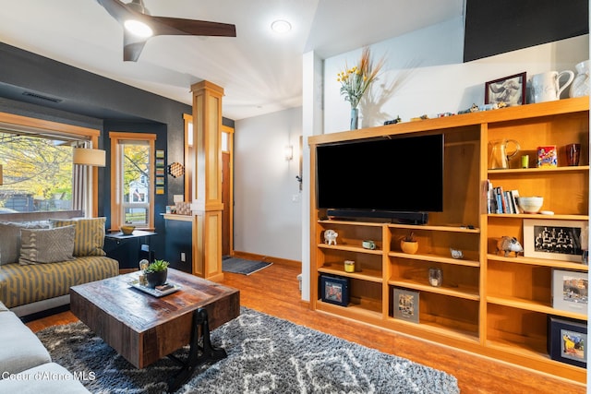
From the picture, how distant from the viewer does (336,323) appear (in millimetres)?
2582

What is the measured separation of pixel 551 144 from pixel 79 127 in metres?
5.40

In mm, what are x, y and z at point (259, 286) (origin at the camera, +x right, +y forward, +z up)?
(-498, 3559, -1222)

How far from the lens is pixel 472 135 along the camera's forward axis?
89.7 inches

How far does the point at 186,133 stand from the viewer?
180 inches

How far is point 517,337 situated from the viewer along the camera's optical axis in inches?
83.5

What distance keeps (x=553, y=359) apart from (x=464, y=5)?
8.91ft

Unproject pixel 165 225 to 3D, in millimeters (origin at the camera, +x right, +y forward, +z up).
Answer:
(-2079, 4180, -459)

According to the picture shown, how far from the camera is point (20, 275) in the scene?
2438 mm

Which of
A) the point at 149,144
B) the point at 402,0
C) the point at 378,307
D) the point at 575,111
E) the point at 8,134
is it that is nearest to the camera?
the point at 575,111

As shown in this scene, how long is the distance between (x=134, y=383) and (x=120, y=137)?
3.67m

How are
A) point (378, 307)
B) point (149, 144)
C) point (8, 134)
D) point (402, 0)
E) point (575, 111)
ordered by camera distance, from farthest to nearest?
point (149, 144)
point (8, 134)
point (378, 307)
point (402, 0)
point (575, 111)

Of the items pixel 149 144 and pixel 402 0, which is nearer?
pixel 402 0

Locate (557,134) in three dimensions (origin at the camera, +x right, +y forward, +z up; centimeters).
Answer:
(198, 198, 48)

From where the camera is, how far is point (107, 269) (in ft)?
9.78

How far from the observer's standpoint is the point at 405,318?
2.43 metres

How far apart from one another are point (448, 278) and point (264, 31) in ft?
9.45

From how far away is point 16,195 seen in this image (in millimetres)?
3314

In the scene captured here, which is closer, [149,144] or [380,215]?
[380,215]

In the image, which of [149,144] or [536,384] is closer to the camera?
[536,384]

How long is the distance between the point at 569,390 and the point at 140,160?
17.8ft

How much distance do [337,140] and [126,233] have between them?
3.14 metres

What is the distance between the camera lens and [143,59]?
299 cm
